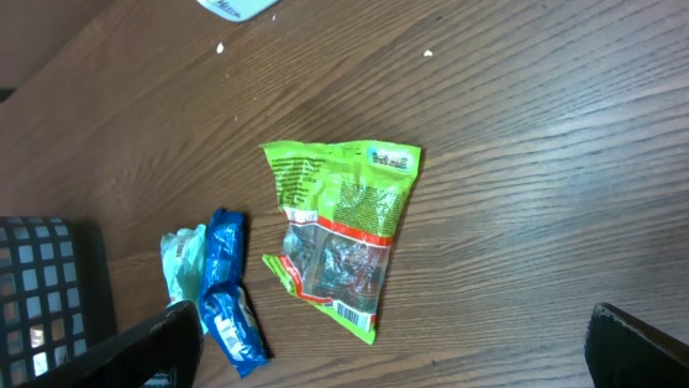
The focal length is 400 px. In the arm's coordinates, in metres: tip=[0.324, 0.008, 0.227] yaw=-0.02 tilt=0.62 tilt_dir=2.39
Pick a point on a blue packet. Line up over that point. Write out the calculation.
Blue packet: pixel (226, 314)
Going straight down, the gripper lands at: (538, 216)
Error right in the image ≈ -0.320 m
Error up in the image ≈ -0.128 m
Image right, in the arm's axes = (cos(yaw), sin(yaw)) = (cos(-0.02), sin(-0.02)) = (1.000, -0.020)
Image up, in the arm's axes = (-sin(yaw), cos(yaw)) = (0.020, 1.000)
Move = error right * image right + error up * image up = -0.320 * (1.000, -0.020) + (-0.128) * (0.020, 1.000) = (-0.323, -0.122) m
Goal = tip + move = (0.324, 0.008) + (-0.323, -0.122) = (0.001, -0.114) m
Distance to move = sqrt((-0.323)^2 + (-0.122)^2) = 0.345 m
Lined up before moving (within 0.02 m)? 0.345 >= 0.02, so no
